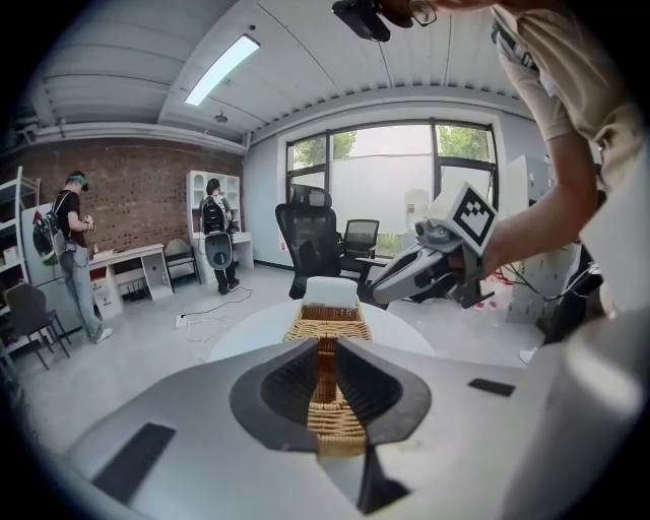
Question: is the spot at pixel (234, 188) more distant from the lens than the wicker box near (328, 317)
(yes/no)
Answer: yes

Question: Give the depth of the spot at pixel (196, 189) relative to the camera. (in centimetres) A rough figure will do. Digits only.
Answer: 202

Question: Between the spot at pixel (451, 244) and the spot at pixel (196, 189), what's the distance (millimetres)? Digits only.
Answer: 3227

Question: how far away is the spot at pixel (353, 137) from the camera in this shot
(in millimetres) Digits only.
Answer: 2113

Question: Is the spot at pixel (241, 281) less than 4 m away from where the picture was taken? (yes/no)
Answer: yes

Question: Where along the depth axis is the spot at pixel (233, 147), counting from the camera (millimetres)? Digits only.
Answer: 2371

